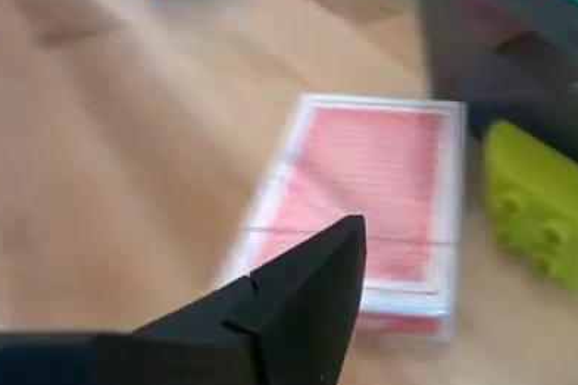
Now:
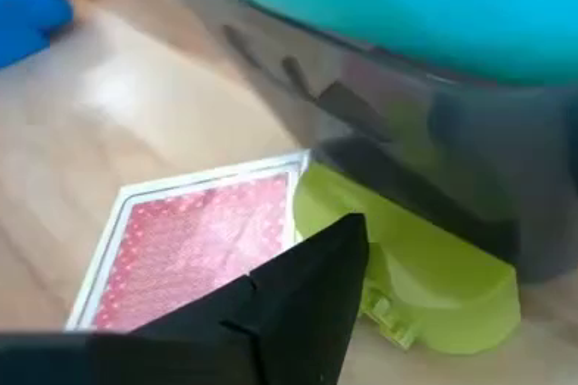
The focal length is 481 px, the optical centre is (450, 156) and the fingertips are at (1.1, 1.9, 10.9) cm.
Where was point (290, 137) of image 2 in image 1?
[428, 87]
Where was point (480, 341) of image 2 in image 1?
out of view
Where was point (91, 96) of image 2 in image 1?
[245, 24]
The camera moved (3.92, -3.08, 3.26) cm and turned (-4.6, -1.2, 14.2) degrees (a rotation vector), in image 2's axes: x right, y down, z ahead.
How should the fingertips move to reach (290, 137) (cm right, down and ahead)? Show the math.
Same point in image 1: (428, 87)
Lens distortion: small
With the camera's turn undone = (428, 87) rotated by (4.6, 1.2, -14.2) degrees = (416, 54)
Shift in x = 416 - 290 = 126 px
Pixels from centre = 416 - 450 = -34 px
Depth = (focal length · move right - pixels from centre · move ahead) / shift = (481 · 3.92 - (-34) · 3.26) / 126 = (1885.52 - (-110.84)) / 126 = 1996.36 / 126 = 15.8 cm
Right of the camera = (x - centre x) · depth / focal length = (290 - 450) · 15.8 / 481 = -5.3 cm
Down from the camera = (y - centre y) · depth / focal length = (137 - 156) · 15.8 / 481 = -0.6 cm
From the fingertips = (right, down, depth) - fingertips = (-5.3, -0.6, 15.8) - (1.1, 1.9, 10.9) = (-6.4, -2.5, 4.9) cm
Between the fingers? no
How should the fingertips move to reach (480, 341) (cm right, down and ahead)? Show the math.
Same point in image 1: out of view, so can't triangulate
Depth by eye ≈ 11.0 cm
Right of the camera = (x - centre x) · depth / focal length = (480 - 450) · 11.0 / 481 = 0.7 cm
Down from the camera = (y - centre y) · depth / focal length = (341 - 156) · 11.0 / 481 = 4.2 cm
From the fingertips = (right, down, depth) - fingertips = (0.7, 4.2, 11.0) - (1.1, 1.9, 10.9) = (-0.4, 2.3, 0.1) cm
Between the fingers? no
